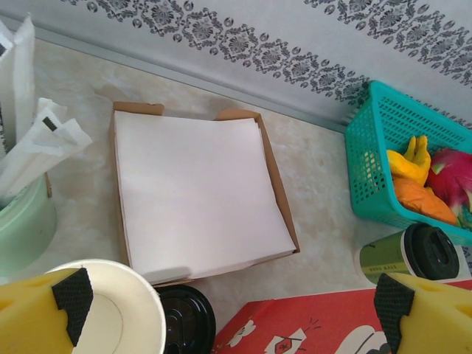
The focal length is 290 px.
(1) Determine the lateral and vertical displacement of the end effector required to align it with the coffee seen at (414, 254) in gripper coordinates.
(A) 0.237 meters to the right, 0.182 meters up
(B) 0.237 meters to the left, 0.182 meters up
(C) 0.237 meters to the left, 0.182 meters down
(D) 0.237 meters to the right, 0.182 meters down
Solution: (D)
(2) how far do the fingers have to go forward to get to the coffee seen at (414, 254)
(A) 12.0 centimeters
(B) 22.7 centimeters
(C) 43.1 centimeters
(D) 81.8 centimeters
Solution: (B)
